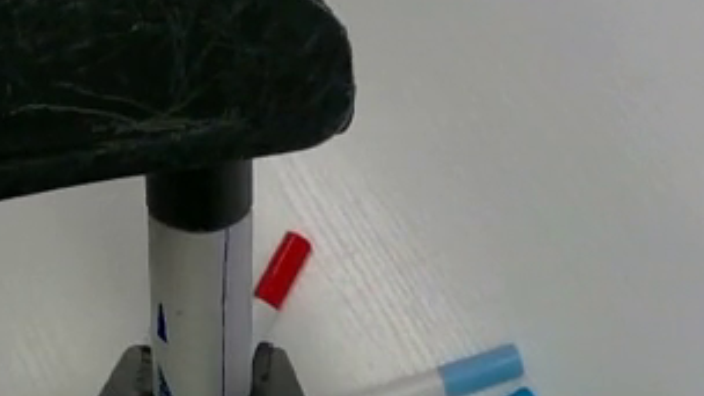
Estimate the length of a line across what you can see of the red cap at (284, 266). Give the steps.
Physical size ≈ 2.9 cm
Edges: (265, 303), (300, 238)
Size in the image = √((300 − 265)² + (303 − 238)²) = 74 px
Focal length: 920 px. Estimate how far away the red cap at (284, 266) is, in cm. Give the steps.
Depth = focal length × physical size / size in the image = 920 × 2.9 / 74 = 36.1 cm
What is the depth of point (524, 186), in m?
0.354
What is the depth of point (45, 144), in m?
0.089
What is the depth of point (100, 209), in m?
0.388
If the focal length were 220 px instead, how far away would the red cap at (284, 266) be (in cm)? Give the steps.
Depth = focal length × physical size / size in the image = 220 × 2.9 / 74 = 8.6 cm
